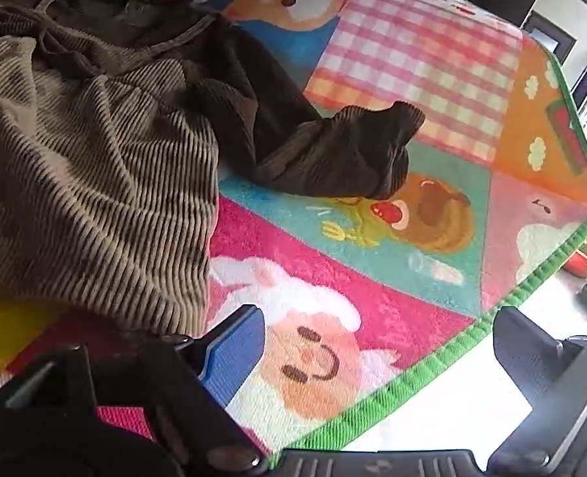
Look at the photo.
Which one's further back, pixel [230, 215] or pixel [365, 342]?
Pixel [230, 215]

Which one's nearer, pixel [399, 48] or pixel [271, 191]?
Pixel [271, 191]

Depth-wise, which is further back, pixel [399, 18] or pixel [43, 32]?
Pixel [399, 18]

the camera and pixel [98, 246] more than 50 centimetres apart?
No

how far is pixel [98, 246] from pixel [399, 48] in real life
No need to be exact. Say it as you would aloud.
Forty-one centimetres

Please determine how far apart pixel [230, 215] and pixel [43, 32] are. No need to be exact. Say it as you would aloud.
Twenty-two centimetres

